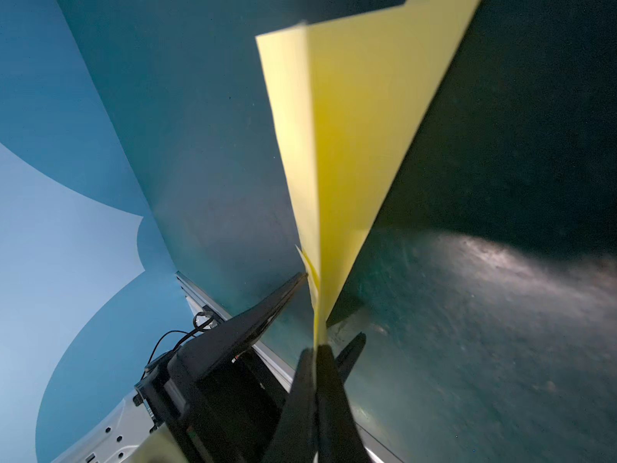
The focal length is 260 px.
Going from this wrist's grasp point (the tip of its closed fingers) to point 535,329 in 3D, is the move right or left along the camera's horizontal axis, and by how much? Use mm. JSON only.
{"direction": "right", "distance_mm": 83}

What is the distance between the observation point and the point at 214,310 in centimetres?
50.4

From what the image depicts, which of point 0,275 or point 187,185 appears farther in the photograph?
point 0,275

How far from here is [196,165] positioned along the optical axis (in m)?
0.272

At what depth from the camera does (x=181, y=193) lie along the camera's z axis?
359mm

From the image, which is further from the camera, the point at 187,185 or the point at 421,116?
the point at 187,185

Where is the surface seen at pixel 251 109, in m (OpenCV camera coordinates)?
(-0.037, -0.073, 0.160)

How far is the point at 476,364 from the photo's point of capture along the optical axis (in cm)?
12.0

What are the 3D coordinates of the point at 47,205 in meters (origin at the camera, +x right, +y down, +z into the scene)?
(-0.542, -0.051, 0.530)

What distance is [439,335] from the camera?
0.420 feet

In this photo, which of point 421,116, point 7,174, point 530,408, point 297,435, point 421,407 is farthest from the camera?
point 7,174

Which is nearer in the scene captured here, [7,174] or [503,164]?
[503,164]

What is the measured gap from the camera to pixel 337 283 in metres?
0.159

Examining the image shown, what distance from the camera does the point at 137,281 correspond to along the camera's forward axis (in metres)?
0.656

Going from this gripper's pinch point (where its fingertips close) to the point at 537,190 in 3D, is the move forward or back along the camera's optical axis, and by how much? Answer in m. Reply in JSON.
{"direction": "back", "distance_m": 0.020}

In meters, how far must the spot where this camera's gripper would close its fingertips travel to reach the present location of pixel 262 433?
0.085

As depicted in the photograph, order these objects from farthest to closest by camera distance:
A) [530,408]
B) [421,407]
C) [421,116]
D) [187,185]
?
[187,185], [421,407], [530,408], [421,116]

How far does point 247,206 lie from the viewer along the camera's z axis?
8.70 inches

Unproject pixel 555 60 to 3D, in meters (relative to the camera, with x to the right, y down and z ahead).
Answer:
(0.062, -0.040, 0.063)

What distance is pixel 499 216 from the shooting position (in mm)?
87

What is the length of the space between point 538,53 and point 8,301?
816 millimetres

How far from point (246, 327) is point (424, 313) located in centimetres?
9.3

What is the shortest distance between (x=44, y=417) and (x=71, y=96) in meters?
0.650

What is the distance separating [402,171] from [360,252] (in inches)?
2.01

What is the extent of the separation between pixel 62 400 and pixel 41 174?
468 mm

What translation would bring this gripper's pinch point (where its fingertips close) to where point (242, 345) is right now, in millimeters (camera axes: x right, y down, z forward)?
(-35, 14, 51)

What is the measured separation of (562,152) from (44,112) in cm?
76.7
